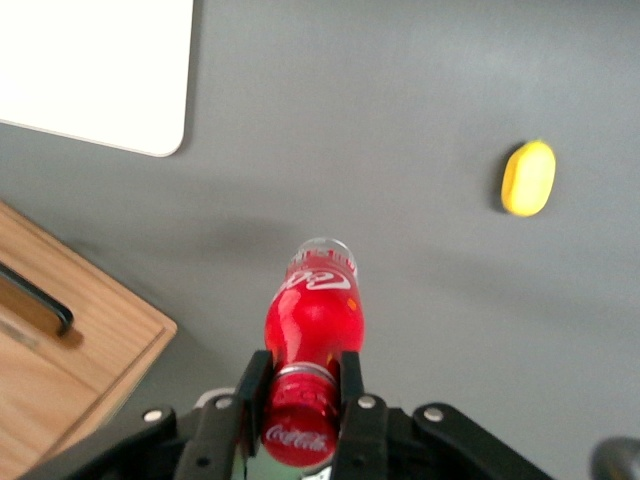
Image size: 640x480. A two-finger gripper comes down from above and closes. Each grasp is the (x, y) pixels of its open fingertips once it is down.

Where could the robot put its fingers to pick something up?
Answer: [[503, 211], [546, 142]]

